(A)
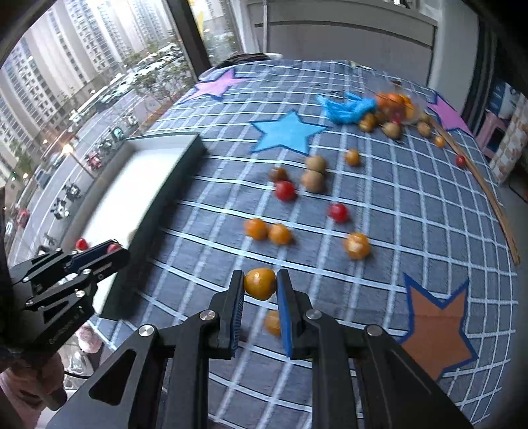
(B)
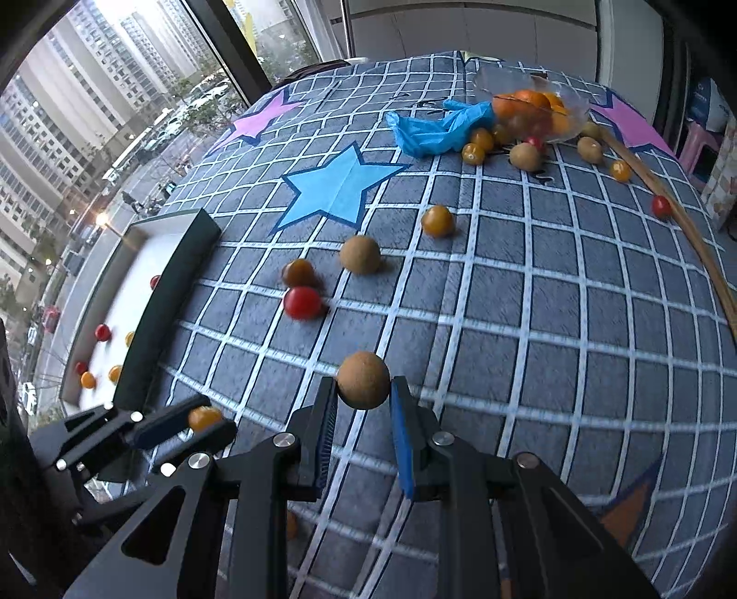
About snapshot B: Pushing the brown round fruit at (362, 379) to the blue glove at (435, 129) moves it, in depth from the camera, farther
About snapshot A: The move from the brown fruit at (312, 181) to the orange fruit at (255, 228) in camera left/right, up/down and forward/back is 0.06m left, 0.05m down and 0.01m back.
